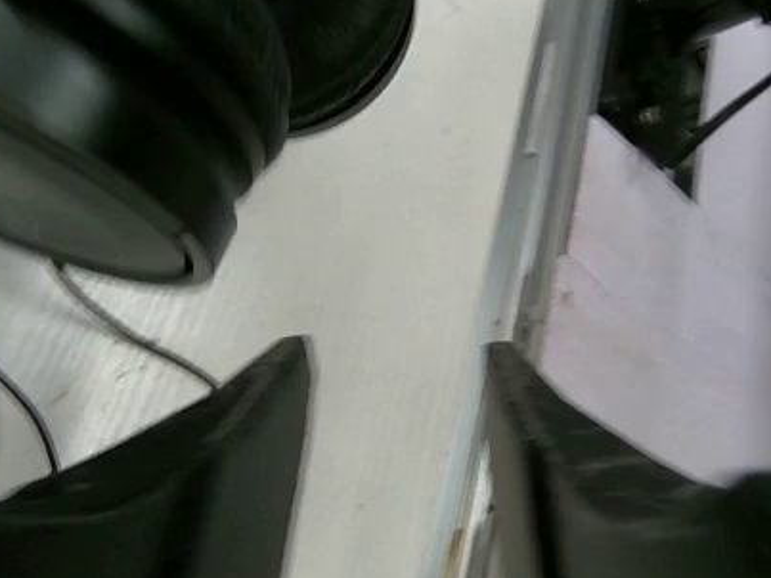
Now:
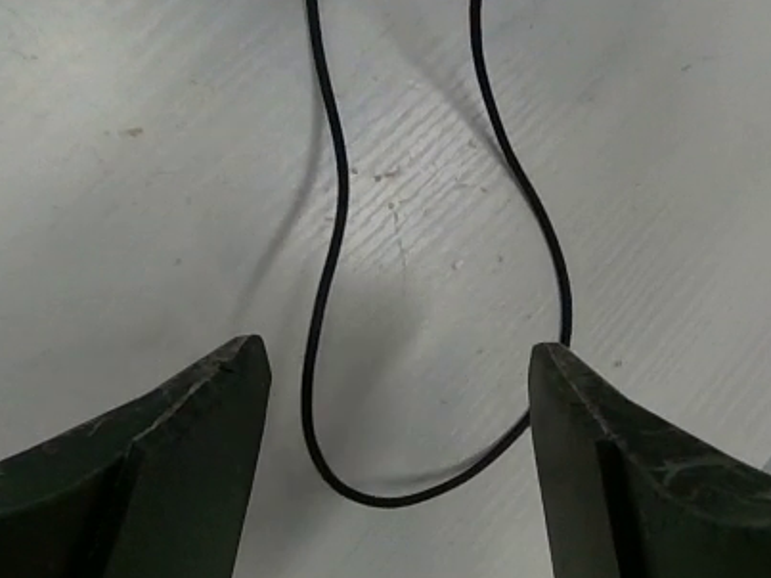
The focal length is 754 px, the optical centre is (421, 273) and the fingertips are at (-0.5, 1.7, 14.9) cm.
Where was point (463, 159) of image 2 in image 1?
[114, 357]
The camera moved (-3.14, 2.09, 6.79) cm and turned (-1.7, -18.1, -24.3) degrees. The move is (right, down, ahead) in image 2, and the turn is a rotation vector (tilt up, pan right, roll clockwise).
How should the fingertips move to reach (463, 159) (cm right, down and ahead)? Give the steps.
Same point in image 1: (114, 357)
Lens distortion: small
Corrected for the turn = (114, 357) rotated by (1.7, 18.1, 24.3) degrees = (359, 254)
Disparity in x = 359 − 463 = -104 px
Pixels from centre = 359 − 421 = -62 px
Depth = (focal length × move right − pixels from centre × move ahead) / disparity = (754 × (-3.14) − (-62) × 6.79) / (-104) = (-2367.56 − (-420.98)) / (-104) = -1946.58 / (-104) = 18.7 cm
Right of the camera = (x − centre x) × depth / focal length = (463 − 421) × 18.7 / 754 = 1.0 cm
Down from the camera = (y − centre y) × depth / focal length = (159 − 273) × 18.7 / 754 = -2.8 cm
Offset = (right, down, depth) − fingertips = (1.0, -2.8, 18.7) − (-0.5, 1.7, 14.9) = (1.5, -4.5, 3.8) cm
Would closing now pinch that exact spot? no
